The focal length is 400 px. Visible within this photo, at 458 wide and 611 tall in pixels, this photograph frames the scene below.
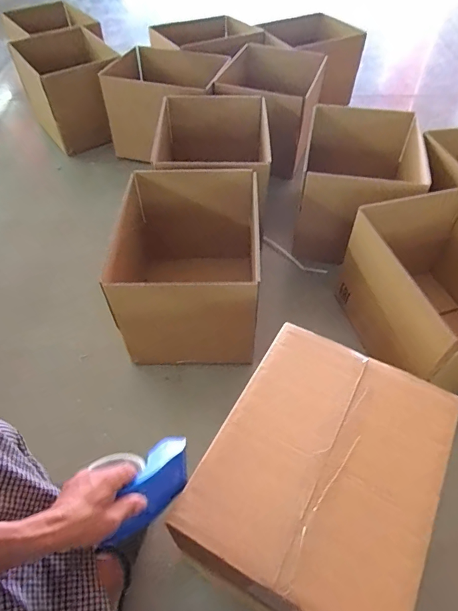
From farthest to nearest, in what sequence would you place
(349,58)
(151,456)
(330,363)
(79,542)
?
(349,58)
(330,363)
(151,456)
(79,542)

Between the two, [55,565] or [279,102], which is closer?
[55,565]

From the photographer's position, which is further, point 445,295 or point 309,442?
point 445,295

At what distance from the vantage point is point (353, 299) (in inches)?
42.93

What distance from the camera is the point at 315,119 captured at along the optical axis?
120.5 cm

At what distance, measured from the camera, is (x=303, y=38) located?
176.3 cm

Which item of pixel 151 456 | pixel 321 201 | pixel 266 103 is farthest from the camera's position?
pixel 266 103

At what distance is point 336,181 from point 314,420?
69.3 cm

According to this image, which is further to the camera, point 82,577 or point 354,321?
point 354,321

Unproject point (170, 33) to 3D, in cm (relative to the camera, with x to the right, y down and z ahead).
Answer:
(-22.7, -105.2, 156.8)

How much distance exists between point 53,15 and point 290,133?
0.931m

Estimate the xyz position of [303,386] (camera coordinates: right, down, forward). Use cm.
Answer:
(12.4, 13.5, 66.5)

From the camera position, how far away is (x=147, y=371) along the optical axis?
3.265ft

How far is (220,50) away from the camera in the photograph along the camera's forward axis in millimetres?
1550

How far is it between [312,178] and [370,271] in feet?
0.949

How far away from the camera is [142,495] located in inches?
19.89

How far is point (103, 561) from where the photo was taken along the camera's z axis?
0.706 metres

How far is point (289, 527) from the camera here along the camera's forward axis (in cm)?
53.9

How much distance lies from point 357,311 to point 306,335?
1.411 feet

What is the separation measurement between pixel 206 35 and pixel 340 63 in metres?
0.567

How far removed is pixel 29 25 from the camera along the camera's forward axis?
1.439m

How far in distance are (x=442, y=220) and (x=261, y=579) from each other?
3.012 feet

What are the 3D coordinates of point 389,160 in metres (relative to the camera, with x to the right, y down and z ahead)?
(0.519, -0.468, 1.304)
